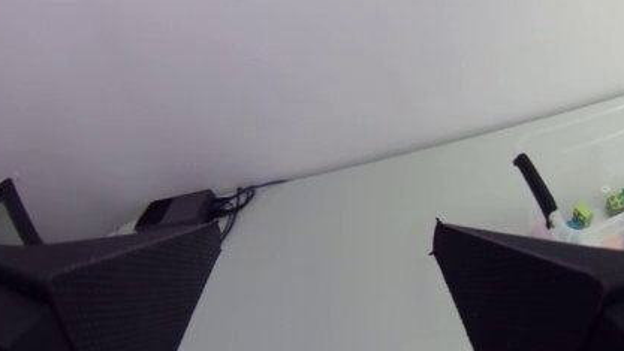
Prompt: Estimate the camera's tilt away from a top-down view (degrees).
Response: Approximately 57 deg

